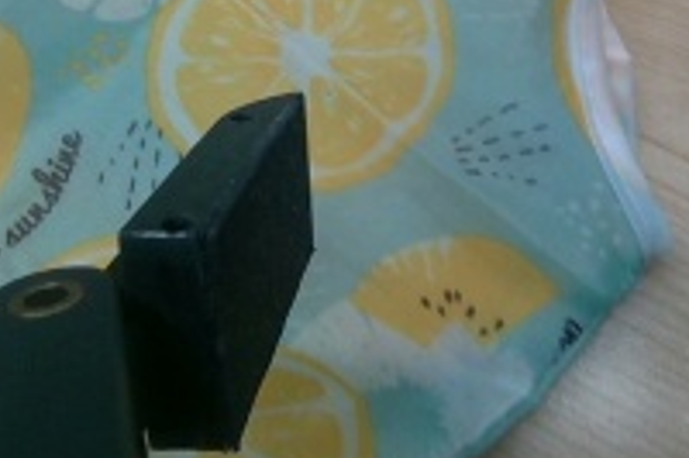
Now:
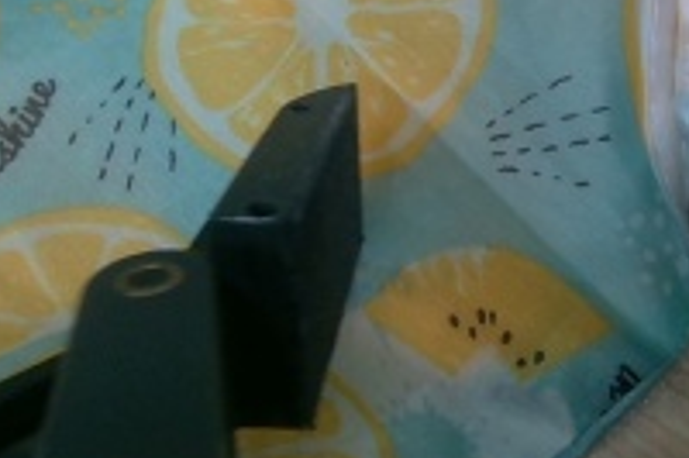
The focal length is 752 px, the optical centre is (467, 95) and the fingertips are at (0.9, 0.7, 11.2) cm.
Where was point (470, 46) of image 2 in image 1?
[435, 81]
